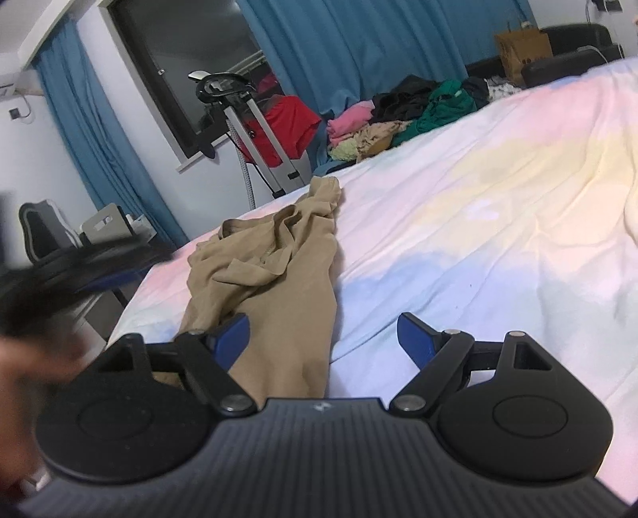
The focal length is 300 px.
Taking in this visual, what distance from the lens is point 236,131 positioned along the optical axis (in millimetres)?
1017

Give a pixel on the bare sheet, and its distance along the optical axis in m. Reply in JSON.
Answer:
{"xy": [479, 223], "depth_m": 0.270}

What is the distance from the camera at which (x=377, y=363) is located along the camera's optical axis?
0.675 ft

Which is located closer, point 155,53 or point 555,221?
point 555,221

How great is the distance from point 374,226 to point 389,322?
0.16 metres

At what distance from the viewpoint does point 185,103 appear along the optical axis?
62.05 inches

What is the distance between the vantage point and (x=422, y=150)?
1.512 feet

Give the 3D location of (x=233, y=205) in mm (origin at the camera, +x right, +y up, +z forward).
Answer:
(-556, 265, 1761)

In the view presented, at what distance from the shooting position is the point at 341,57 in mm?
1280

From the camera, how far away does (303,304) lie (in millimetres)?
269

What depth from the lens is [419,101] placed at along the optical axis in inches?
42.79

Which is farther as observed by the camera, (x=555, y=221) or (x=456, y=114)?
(x=456, y=114)

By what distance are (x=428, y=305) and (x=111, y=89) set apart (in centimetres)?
217.8

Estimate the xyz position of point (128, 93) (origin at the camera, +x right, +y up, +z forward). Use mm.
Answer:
(-1259, 998, 1405)

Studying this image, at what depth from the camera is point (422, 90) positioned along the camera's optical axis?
3.669 feet

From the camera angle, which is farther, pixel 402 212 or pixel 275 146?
pixel 275 146

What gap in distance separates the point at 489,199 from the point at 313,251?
0.21 metres

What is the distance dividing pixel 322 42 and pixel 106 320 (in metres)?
1.78
